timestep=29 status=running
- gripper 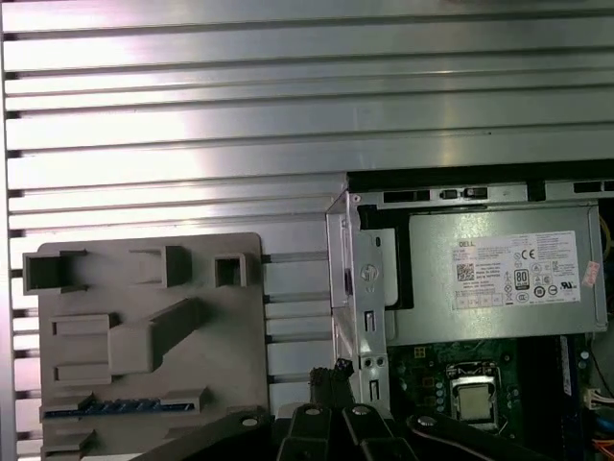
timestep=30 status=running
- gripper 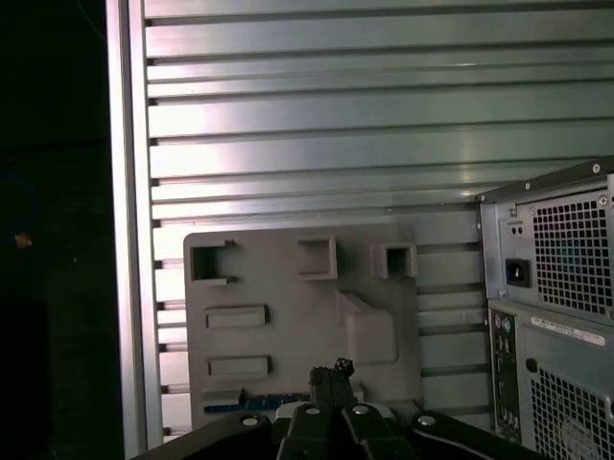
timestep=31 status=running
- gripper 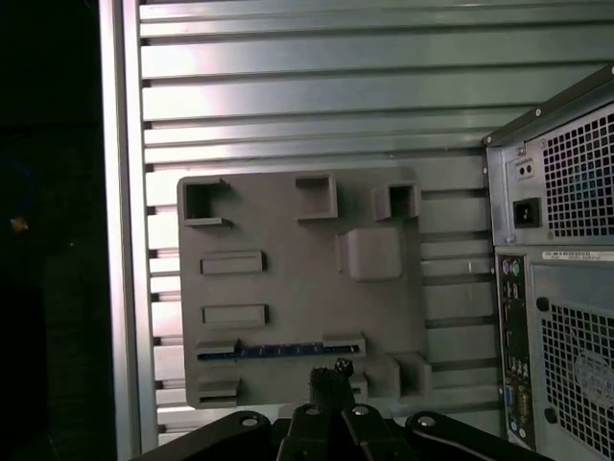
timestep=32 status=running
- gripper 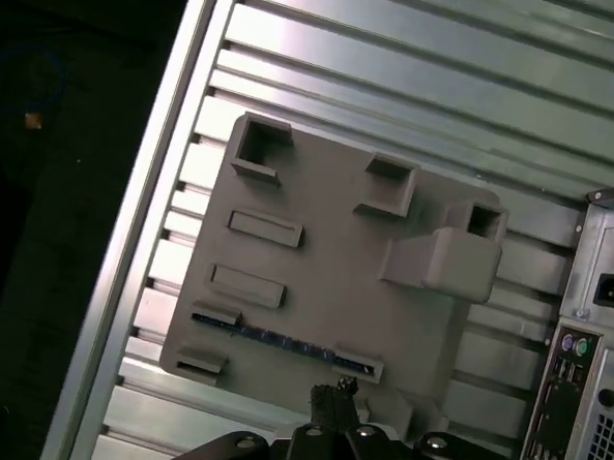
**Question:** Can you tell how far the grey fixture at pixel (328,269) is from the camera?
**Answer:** 0.315 m

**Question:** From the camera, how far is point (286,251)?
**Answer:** 0.315 m

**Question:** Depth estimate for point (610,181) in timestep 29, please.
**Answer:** 0.219 m

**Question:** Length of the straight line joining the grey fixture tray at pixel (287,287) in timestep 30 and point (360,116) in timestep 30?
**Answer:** 0.181 m

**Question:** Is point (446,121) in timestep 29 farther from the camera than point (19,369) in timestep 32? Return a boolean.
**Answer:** False

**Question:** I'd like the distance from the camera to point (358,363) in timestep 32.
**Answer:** 0.289 m

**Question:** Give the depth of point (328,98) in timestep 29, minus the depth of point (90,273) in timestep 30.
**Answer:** -0.772 m

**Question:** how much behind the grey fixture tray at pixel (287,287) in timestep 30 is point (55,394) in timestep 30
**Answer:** 0.784 m

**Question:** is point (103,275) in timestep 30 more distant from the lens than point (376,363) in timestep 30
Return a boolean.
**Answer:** True

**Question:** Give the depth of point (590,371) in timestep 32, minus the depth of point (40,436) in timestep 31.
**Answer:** -0.855 m

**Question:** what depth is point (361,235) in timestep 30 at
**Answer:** 0.362 m

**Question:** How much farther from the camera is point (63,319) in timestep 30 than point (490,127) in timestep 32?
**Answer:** 0.821 m

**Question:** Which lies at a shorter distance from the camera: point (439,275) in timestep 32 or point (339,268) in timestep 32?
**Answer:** Point (439,275) in timestep 32

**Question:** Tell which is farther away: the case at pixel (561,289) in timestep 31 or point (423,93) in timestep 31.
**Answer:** Point (423,93) in timestep 31

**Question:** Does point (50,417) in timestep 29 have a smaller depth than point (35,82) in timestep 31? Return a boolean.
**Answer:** True

